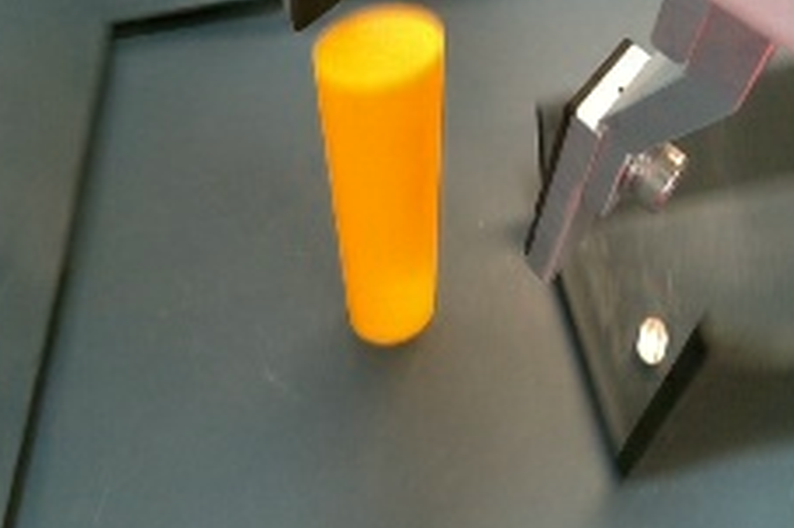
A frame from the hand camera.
[request] the orange-yellow peg, width
(in millimetres) Number only.
[reply] 32
